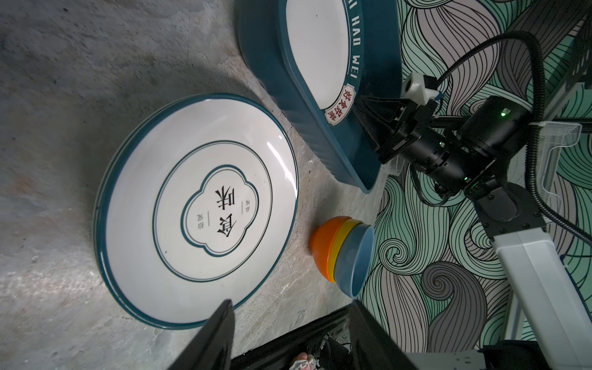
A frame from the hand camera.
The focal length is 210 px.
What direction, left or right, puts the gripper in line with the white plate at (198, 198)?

left

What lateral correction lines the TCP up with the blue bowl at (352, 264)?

9.3 centimeters right

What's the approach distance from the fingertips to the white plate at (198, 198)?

10.1 centimeters

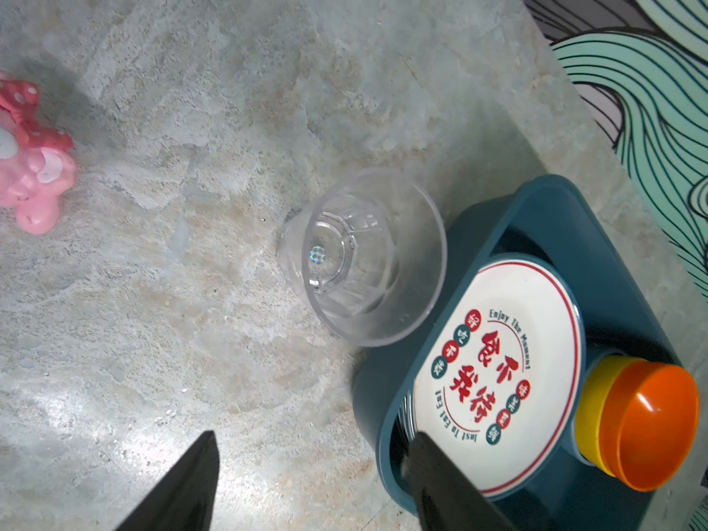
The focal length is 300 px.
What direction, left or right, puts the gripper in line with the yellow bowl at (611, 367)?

right

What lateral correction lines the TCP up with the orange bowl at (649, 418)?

34.1 centimeters right

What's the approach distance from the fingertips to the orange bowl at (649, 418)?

14.2 centimeters

